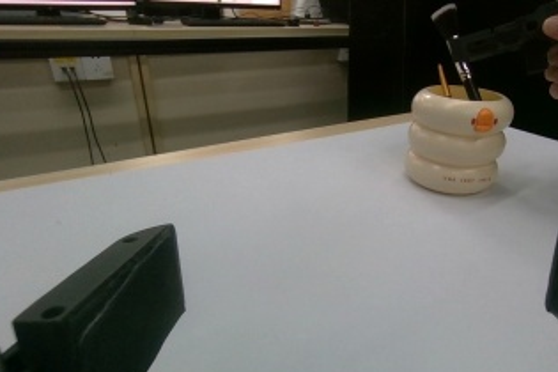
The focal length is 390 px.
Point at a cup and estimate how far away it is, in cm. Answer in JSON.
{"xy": [456, 133], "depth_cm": 37.8}
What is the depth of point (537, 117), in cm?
119.5
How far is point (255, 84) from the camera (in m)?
1.661
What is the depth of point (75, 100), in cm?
127.0
